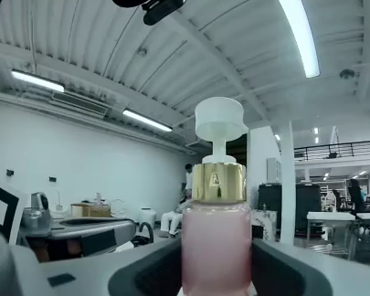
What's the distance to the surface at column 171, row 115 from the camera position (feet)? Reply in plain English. Roughly 11.3 ft from the viewpoint.
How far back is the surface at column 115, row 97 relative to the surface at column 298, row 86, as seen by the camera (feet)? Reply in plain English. Just about 4.3 ft.
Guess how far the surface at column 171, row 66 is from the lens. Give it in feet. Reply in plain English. I'd say 7.2 ft.
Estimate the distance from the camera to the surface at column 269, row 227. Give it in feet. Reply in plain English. That's 5.5 ft.
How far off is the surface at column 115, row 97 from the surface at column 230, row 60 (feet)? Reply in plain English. I get 8.5 ft.
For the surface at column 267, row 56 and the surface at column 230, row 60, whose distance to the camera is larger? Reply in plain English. Farther: the surface at column 230, row 60
